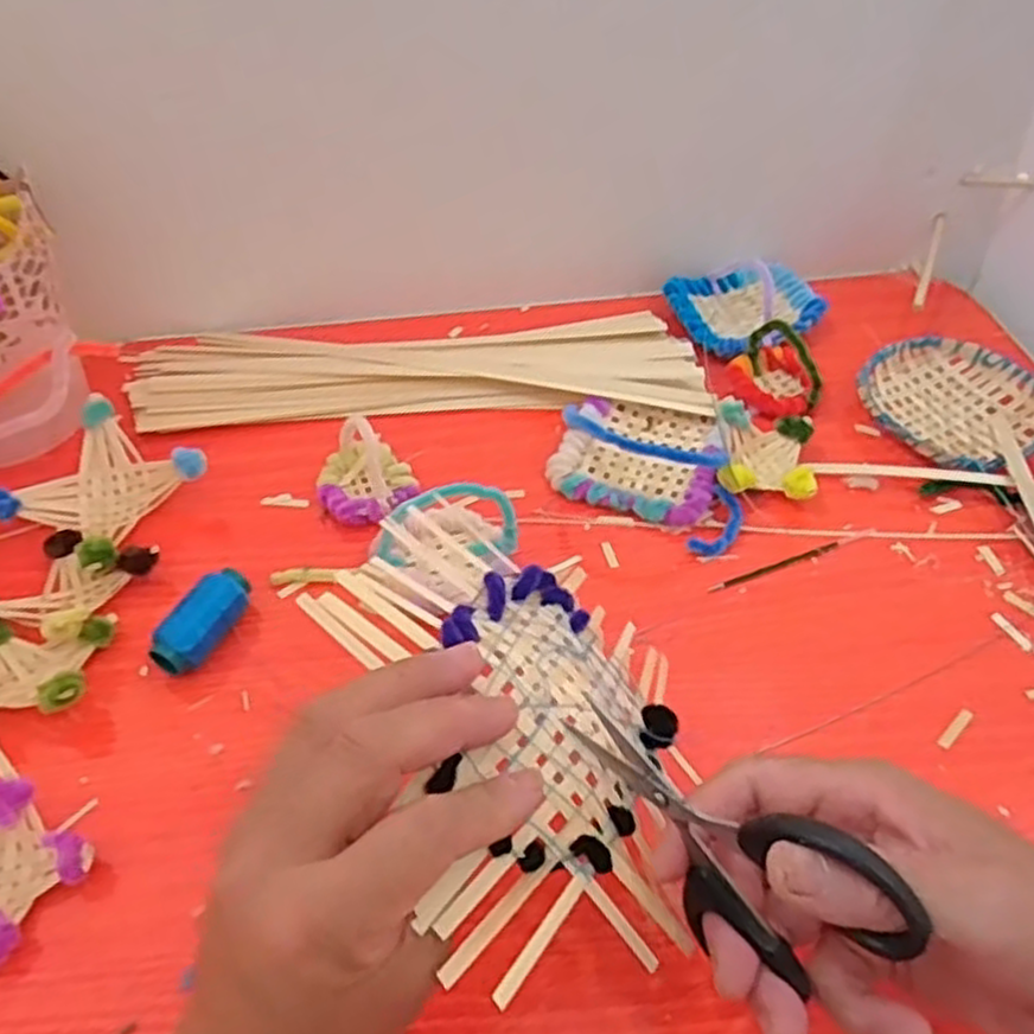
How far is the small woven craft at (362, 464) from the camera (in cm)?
48.4
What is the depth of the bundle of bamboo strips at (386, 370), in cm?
56.1
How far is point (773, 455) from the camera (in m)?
0.483
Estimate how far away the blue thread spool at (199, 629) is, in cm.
42.2
